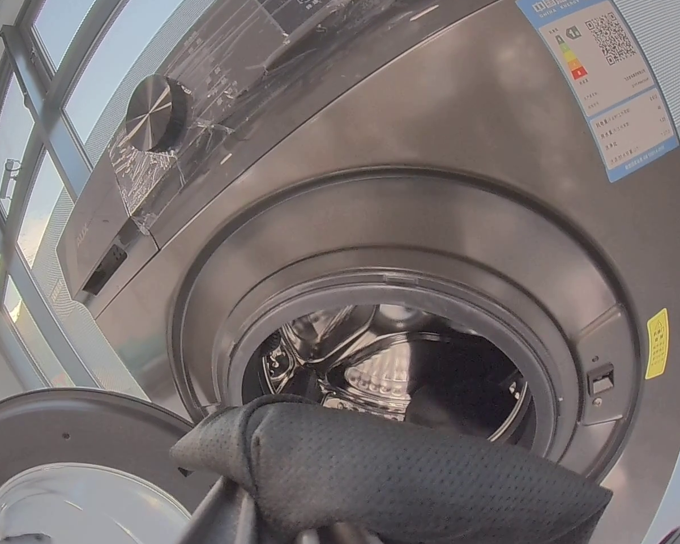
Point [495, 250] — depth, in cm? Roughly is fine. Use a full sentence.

The camera sees point [495, 250] at a depth of 18 centimeters.

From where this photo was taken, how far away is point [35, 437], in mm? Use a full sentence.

The camera is separated from point [35, 437] by 173 millimeters.

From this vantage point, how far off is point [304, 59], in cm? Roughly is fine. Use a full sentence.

The depth of point [304, 59] is 15 centimeters.

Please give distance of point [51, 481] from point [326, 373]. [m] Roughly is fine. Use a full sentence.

The distance of point [51, 481] from point [326, 373] is about 0.53 meters.

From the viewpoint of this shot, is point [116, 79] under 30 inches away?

no

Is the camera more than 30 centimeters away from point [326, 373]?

yes

